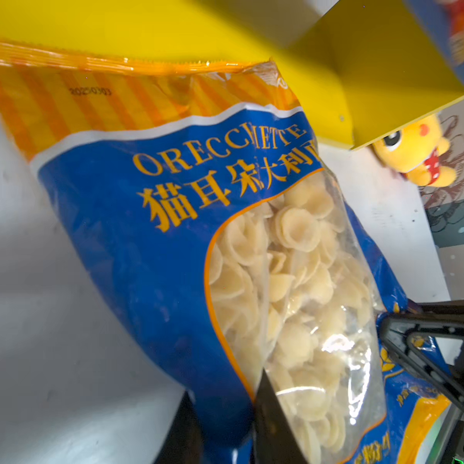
| the navy-gold spaghetti pack at x=186, y=179 height off gripper centerline, wrist view | 5.4 cm up |
| side offset the navy-gold spaghetti pack at x=186, y=179 | 1.6 cm to the left |
